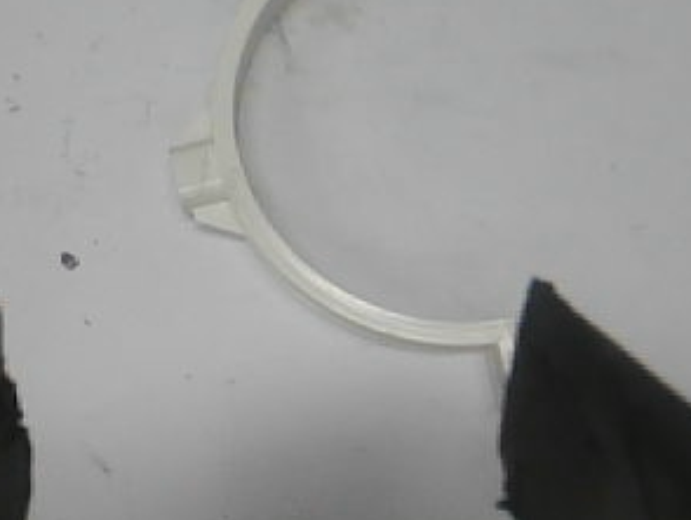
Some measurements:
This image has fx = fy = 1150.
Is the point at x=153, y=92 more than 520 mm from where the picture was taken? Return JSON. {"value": false}
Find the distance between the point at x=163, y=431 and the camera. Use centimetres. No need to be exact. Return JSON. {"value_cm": 29}
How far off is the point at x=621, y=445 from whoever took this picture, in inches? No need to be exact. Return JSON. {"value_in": 4}
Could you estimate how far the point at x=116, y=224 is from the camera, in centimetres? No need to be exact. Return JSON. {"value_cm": 30}
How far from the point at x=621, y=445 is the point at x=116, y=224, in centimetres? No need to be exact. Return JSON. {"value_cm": 22}
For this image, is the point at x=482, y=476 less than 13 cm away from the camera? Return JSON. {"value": false}
